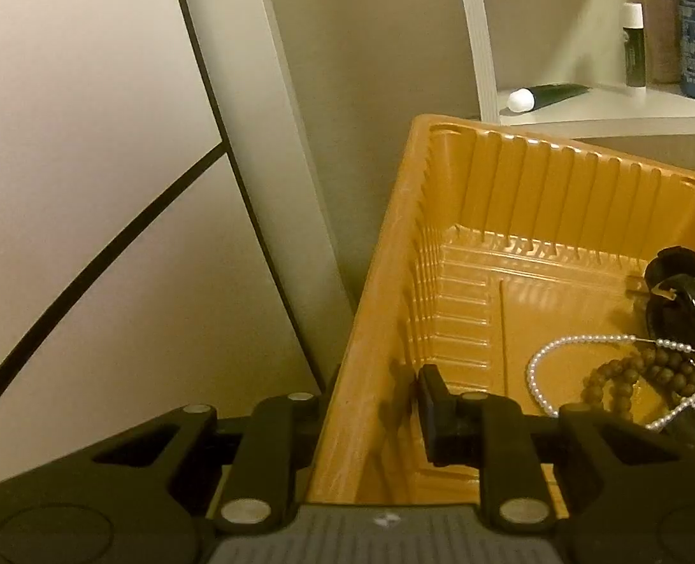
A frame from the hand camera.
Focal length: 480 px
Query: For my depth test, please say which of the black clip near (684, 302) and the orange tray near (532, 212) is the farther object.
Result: Probably the orange tray.
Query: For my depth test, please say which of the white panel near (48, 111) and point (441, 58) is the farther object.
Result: Probably point (441, 58).
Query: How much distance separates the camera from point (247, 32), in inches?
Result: Point (247, 32) sits about 13.5 in away.
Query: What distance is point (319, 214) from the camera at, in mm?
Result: About 440 mm.
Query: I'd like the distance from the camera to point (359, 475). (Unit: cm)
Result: Point (359, 475) sits about 9.4 cm away.
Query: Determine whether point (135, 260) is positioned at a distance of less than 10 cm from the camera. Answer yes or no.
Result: no
